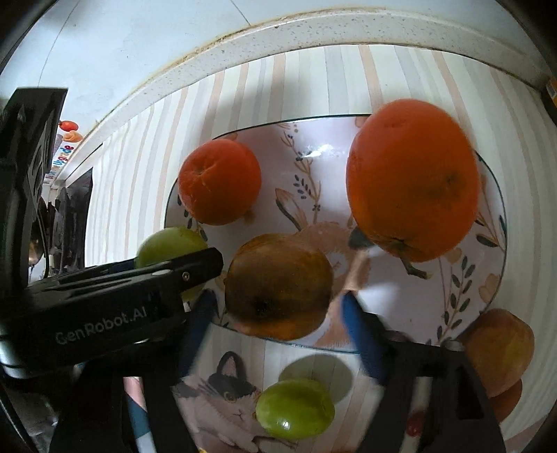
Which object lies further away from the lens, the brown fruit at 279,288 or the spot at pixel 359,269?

the spot at pixel 359,269

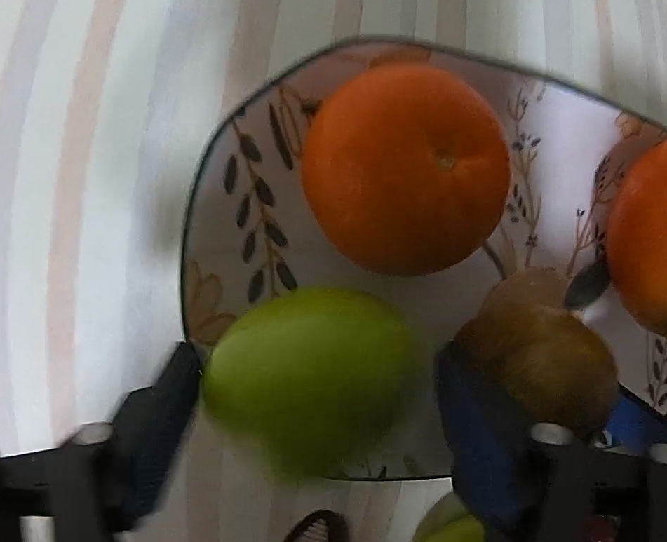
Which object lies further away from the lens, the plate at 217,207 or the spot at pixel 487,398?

the plate at 217,207

